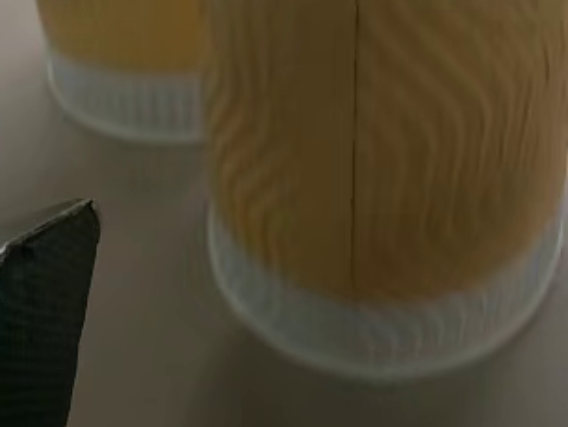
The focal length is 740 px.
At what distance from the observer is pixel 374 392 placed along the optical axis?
4.79 inches

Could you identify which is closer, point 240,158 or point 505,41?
point 505,41

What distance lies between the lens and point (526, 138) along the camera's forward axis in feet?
0.331

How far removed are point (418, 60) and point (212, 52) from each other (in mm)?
33

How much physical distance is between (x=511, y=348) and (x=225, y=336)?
48 mm

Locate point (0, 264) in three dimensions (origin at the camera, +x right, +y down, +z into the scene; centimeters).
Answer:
(-2.8, 0.5, 7.4)

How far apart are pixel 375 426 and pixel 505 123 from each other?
5.2 centimetres

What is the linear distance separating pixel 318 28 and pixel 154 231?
6.9cm

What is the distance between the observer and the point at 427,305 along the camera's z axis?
11.6 centimetres

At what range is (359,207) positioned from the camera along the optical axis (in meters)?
0.106

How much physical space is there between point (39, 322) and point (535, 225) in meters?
0.076

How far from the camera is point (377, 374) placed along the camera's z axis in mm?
124

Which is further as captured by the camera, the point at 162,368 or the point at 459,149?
the point at 162,368

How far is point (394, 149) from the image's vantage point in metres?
0.098

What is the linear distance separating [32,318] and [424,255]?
0.057 m

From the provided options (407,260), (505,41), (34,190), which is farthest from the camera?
(34,190)

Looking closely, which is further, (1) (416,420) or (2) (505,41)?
(1) (416,420)

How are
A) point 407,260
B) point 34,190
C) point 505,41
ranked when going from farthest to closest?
point 34,190
point 407,260
point 505,41

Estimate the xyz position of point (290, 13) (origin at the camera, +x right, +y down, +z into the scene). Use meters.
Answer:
(0.001, -0.025, 0.090)

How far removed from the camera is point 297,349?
0.430ft

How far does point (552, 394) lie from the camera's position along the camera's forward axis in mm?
118

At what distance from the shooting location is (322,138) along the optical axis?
10.0 centimetres

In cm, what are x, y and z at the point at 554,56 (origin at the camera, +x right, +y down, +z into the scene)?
(3.6, -2.1, 9.6)
